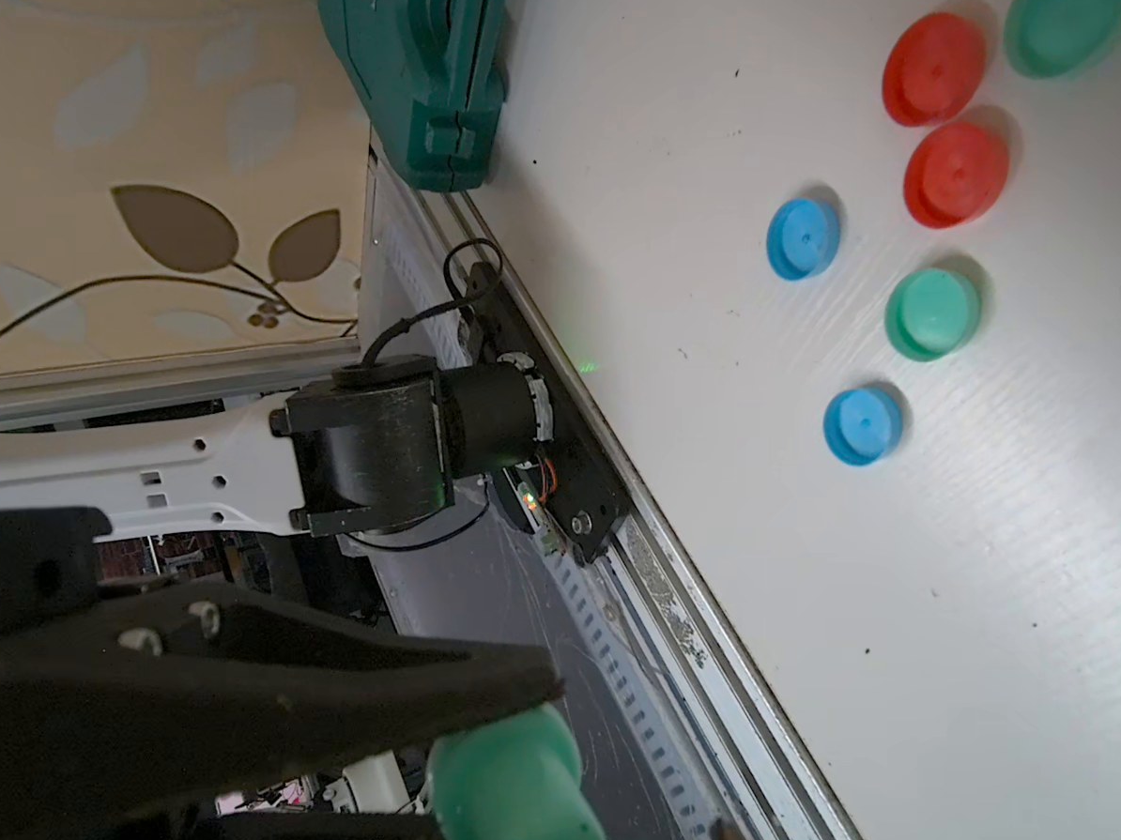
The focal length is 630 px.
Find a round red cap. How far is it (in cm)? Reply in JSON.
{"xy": [935, 68], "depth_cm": 17.7}
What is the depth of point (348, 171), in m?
0.537
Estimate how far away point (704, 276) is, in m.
0.262
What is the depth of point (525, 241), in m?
0.363
